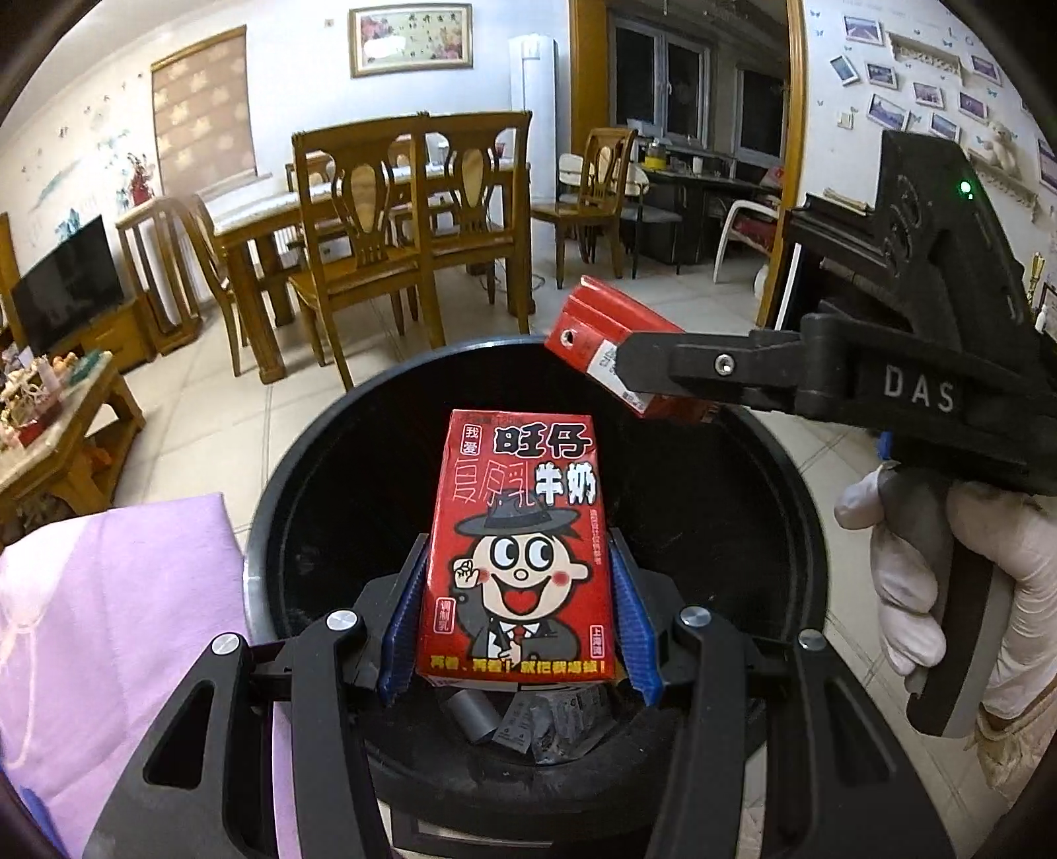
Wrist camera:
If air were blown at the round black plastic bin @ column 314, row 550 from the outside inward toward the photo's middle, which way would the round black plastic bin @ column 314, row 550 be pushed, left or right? right
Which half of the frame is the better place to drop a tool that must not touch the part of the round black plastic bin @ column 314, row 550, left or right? right
